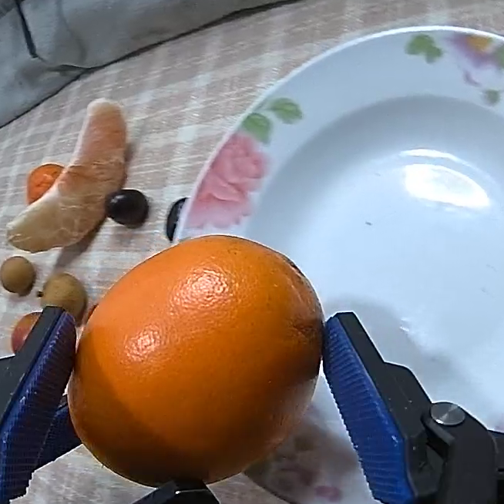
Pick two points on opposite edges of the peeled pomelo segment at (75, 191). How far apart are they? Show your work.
Physical size ≈ 9.9 cm
Edge pixels: (36, 252), (124, 119)
Size in pixels = √((124 − 36)² + (252 − 119)²) = 159 px
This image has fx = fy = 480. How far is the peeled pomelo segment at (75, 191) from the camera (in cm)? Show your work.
Distance = focal length × physical size / size in pixels = 480 × 9.9 / 159 = 29.9 cm
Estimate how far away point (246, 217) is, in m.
0.200
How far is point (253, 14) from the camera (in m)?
0.286
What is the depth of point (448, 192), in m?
0.162
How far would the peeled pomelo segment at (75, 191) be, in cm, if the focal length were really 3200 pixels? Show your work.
Distance = focal length × physical size / size in pixels = 3200 × 9.9 / 159 = 199.2 cm
